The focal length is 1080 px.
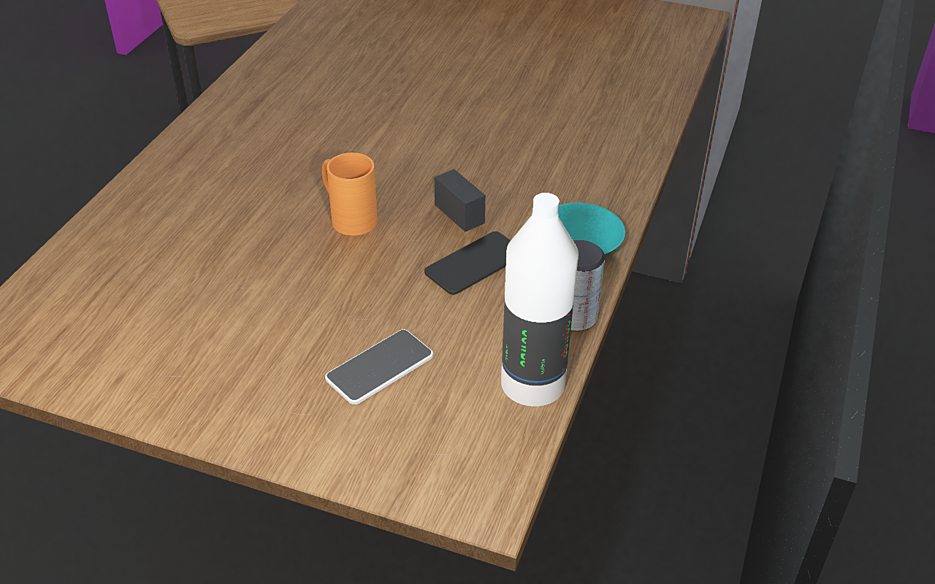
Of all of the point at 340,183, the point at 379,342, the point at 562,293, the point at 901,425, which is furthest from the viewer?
the point at 901,425

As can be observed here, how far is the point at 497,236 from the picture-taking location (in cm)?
169.7

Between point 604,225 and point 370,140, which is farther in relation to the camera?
point 370,140

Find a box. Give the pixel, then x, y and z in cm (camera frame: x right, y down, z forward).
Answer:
(459, 200), at (-1.2, -14.4, 169.0)

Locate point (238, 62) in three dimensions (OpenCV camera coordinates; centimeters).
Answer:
(-44.8, -45.0, 210.6)

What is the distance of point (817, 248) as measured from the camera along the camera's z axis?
2.41 m

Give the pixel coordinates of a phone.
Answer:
(470,263)

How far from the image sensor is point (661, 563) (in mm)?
2159

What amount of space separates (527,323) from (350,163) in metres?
0.50

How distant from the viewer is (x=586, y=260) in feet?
4.85

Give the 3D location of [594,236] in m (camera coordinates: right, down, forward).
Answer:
(0.202, -0.089, 1.706)

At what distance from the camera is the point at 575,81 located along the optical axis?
2.06 m

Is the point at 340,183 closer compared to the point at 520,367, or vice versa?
the point at 520,367

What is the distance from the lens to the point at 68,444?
93.47 inches

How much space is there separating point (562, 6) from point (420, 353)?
1088 mm

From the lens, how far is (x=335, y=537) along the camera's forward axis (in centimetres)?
219.9

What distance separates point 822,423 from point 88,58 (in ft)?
10.06

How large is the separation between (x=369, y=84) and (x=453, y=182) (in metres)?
0.43

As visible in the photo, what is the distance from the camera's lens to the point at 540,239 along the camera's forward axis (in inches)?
50.23
